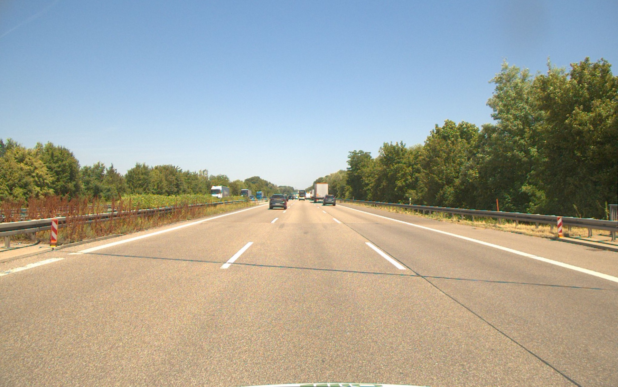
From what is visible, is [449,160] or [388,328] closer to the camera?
[388,328]

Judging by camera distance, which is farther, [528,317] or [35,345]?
[528,317]

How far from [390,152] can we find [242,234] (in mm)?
60009

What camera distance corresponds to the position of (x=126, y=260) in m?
11.4

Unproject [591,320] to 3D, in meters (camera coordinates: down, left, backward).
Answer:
(1.52, -3.40, -6.37)

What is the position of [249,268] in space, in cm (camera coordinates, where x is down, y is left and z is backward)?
(150, 131, -1052)

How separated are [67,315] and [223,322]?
201 cm

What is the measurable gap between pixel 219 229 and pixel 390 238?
305 inches

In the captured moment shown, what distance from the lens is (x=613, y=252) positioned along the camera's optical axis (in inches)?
545

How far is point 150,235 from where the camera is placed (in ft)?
60.9

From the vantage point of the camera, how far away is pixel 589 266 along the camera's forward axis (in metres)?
11.1

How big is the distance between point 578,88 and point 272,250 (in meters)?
17.3

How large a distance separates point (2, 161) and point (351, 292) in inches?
2391

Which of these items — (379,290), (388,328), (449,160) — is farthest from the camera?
(449,160)

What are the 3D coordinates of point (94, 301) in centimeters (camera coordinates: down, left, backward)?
(146, 302, -715)

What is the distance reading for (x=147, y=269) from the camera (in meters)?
10.2

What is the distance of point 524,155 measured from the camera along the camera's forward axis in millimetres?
31690

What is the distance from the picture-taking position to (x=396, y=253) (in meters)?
13.2

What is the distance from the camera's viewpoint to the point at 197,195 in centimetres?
3958

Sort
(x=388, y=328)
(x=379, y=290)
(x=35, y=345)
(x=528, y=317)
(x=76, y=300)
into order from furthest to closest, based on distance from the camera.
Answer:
(x=379, y=290), (x=76, y=300), (x=528, y=317), (x=388, y=328), (x=35, y=345)

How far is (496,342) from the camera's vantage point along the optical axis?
546cm

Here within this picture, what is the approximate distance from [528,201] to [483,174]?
7.37 m

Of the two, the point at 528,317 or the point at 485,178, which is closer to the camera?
the point at 528,317
